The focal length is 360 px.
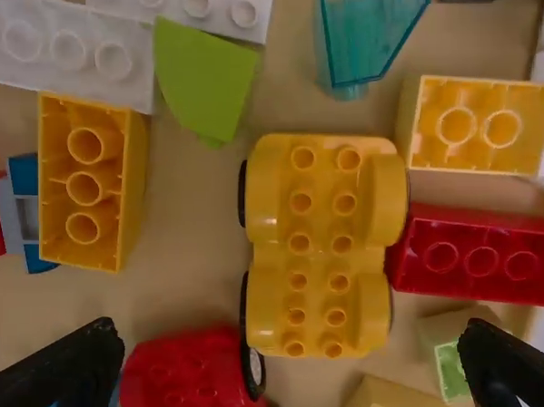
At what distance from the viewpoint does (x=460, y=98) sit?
0.120 meters

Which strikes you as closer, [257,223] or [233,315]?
[257,223]

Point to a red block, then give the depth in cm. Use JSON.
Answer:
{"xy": [479, 262], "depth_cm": 13.6}

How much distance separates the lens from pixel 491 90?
11.8 centimetres

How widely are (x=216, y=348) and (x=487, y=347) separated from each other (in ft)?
0.356

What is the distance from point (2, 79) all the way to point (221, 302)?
126 mm

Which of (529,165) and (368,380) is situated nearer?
(529,165)

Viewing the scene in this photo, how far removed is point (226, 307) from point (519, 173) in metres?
0.136

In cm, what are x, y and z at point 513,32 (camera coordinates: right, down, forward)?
(9.2, -6.5, 13.1)

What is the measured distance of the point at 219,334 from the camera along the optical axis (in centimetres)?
15.7

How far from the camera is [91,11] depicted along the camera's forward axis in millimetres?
127

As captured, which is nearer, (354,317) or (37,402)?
(37,402)

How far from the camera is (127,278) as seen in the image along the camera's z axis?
6.75 inches

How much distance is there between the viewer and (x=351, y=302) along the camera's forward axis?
0.140 m

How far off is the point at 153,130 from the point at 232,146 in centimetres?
3.3

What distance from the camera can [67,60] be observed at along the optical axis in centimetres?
13.3

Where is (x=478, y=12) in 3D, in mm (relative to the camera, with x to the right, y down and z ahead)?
(77, -72, 130)

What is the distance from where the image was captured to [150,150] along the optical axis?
5.98 inches
